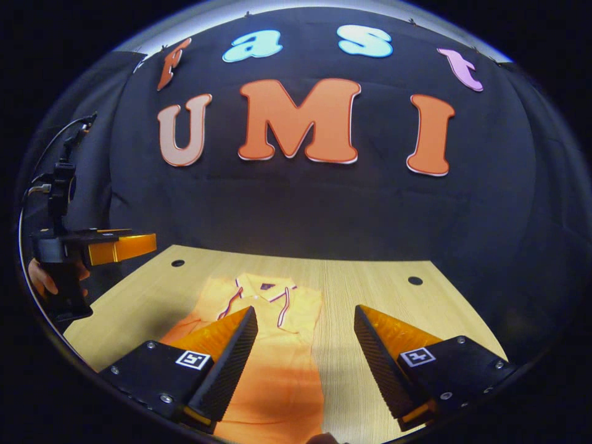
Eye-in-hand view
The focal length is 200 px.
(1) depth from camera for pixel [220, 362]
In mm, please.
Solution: 67 mm
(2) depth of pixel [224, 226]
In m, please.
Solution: 0.682 m
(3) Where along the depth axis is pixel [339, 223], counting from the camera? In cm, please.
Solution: 61.4 cm
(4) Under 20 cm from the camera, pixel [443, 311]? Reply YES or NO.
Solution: NO
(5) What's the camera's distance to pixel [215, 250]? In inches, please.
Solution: 28.7 in
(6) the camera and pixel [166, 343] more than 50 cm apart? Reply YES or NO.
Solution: NO
